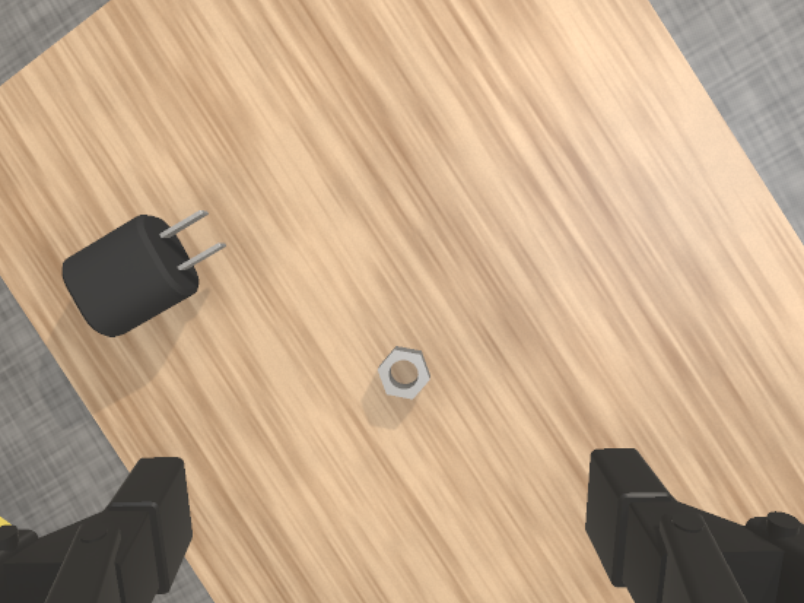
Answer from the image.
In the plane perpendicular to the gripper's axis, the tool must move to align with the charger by 8.2 centimeters to the left and 2.5 centimeters up.
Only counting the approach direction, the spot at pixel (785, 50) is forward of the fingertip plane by 11.0 centimeters.
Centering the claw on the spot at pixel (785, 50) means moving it 13.0 centimeters to the right and 9.5 centimeters up.
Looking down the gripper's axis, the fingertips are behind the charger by 8.9 centimeters.
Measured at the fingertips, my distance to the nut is 9.5 centimeters.
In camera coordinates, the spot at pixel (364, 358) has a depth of 23.7 centimeters.
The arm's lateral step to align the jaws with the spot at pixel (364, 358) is 0.7 centimeters to the left.
